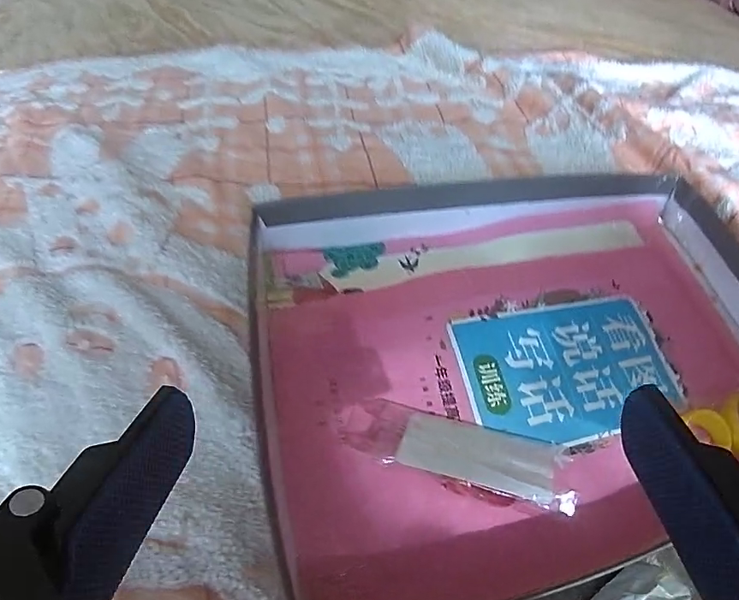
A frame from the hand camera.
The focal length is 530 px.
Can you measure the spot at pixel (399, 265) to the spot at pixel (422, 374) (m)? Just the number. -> 0.077
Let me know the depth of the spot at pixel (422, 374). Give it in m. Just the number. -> 0.263
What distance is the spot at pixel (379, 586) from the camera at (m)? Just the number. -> 0.197
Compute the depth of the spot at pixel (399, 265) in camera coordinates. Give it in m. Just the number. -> 0.313
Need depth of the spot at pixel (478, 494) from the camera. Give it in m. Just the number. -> 0.225
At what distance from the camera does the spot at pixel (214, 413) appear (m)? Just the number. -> 0.248
